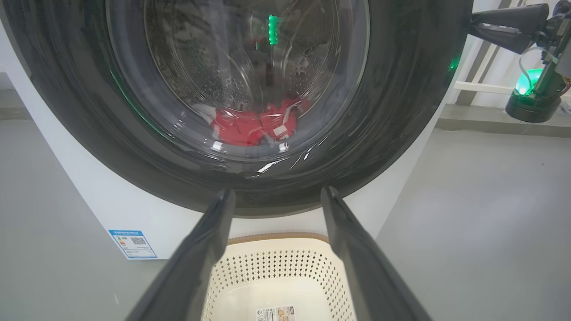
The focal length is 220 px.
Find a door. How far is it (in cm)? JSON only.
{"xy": [402, 111], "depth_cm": 27.0}
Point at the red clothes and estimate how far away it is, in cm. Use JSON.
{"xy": [254, 127], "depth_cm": 37.6}
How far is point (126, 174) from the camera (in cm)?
30.1
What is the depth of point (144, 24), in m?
0.267
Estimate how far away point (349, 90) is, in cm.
29.9
